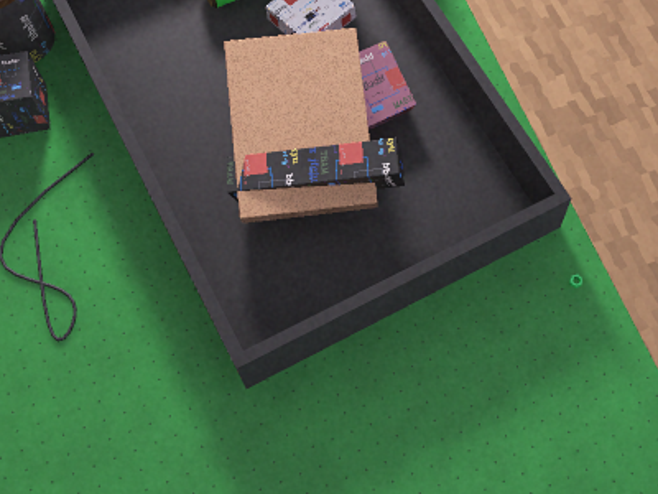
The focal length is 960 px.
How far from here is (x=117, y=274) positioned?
3.628 ft

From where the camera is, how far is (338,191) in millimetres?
1055

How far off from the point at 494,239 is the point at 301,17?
39.2 cm

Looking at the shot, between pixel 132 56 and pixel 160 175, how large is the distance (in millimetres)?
174

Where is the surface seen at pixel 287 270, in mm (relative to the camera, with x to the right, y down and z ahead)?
(-46, 27, 1094)

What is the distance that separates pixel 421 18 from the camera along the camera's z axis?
1180mm

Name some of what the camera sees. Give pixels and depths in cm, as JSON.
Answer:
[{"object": "box", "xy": [311, 7], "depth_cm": 120.8}]

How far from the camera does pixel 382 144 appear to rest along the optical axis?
3.414 ft

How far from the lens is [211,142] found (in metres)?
1.166

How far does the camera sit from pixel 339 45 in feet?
3.583

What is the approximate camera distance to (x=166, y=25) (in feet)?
4.064

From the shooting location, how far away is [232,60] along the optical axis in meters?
1.096

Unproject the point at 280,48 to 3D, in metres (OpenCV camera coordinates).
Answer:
(-0.054, -0.224, 1.095)
